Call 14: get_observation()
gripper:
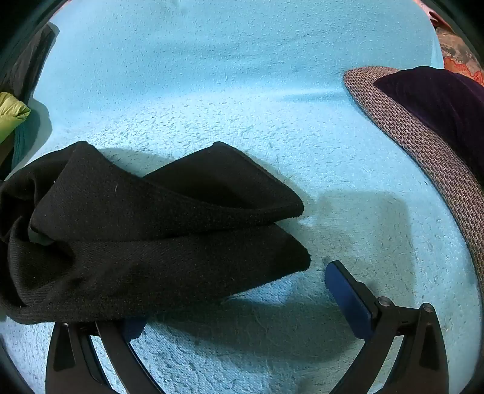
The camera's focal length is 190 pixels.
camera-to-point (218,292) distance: 0.078 m
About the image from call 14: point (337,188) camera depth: 0.155 m
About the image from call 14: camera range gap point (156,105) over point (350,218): 0.144 m
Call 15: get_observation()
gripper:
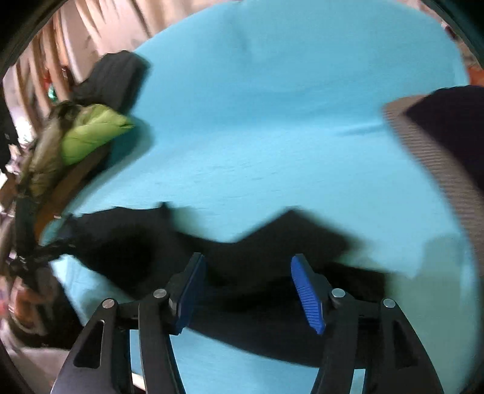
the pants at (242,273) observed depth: 0.212 m
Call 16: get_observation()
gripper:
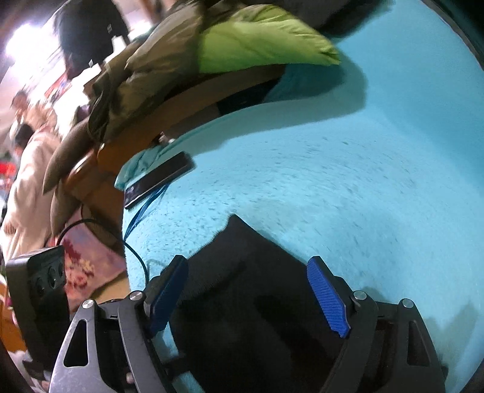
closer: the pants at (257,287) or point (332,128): The pants at (257,287)
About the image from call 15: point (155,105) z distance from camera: 0.591 m
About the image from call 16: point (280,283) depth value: 0.162 m
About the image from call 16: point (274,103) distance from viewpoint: 0.466 m
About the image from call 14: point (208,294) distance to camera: 0.075 m
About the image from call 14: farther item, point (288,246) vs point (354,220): Point (354,220)
